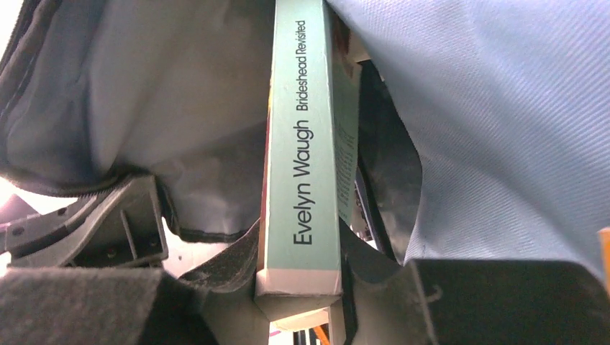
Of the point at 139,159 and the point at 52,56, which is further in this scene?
the point at 139,159

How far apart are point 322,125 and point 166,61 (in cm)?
11.5

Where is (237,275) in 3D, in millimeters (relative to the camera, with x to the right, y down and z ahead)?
(-16, 24, 74)

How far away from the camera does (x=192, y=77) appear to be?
182 mm

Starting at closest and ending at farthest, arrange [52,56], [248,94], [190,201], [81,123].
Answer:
[52,56]
[81,123]
[248,94]
[190,201]

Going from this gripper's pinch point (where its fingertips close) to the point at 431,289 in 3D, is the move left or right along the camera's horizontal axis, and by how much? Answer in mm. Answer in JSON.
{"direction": "right", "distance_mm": 22}

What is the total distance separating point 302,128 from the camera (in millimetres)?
97

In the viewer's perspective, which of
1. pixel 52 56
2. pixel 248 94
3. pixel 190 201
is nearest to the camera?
pixel 52 56

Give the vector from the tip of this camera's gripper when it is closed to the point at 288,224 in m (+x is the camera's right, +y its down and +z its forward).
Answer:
(0.003, -0.004, -0.065)

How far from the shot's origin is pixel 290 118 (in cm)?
10.0

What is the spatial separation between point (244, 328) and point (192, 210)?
0.21m

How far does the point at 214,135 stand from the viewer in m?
0.22

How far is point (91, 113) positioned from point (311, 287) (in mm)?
154

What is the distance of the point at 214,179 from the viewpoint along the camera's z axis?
0.25 meters

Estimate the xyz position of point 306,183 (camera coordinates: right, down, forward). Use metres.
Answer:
(0.000, 0.002, 0.090)

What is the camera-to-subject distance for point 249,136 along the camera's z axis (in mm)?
237

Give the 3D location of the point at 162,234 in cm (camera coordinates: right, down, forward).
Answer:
(-11.4, 4.7, 24.9)

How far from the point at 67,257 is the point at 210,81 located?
0.514 ft

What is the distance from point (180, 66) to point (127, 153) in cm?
7.0

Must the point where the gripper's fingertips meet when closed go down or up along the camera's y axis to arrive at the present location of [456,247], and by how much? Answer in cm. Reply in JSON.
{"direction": "down", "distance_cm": 2.1}

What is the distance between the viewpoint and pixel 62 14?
12.6cm

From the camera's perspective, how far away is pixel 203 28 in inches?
6.42

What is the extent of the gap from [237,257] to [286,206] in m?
0.02

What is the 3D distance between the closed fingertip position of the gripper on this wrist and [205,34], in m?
0.10

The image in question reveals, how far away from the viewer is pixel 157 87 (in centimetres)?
17.6

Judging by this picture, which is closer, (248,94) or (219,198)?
(248,94)

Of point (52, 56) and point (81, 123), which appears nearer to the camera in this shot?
point (52, 56)
